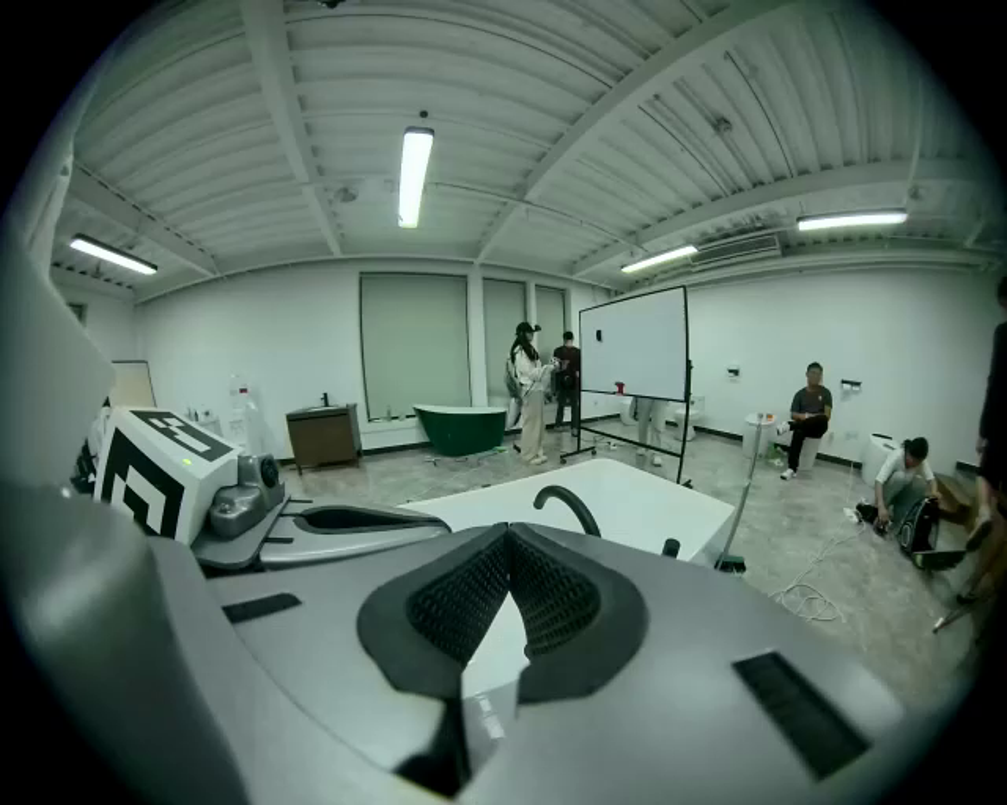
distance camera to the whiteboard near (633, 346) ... 241 centimetres
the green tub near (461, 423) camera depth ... 347 centimetres
